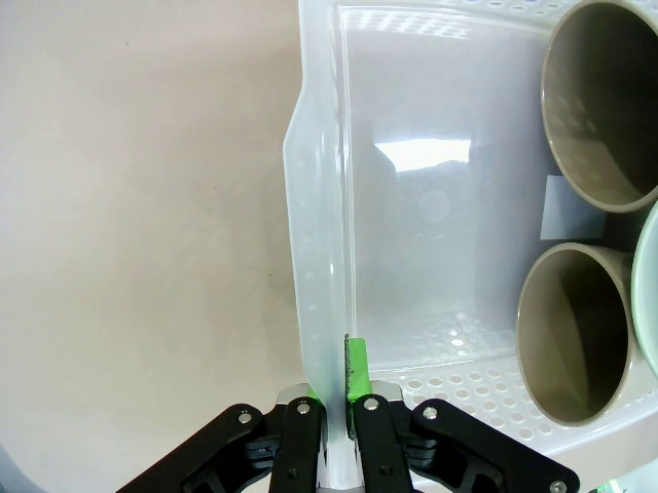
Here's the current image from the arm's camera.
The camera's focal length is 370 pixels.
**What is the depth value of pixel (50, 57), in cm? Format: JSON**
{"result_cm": 14.5}

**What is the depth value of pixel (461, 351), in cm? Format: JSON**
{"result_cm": 21.0}

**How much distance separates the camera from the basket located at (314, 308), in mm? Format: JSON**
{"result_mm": 105}

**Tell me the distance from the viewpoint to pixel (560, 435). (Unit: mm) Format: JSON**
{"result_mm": 161}

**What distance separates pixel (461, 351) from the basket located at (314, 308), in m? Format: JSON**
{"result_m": 0.142}

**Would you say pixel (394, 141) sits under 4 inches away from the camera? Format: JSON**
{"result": false}

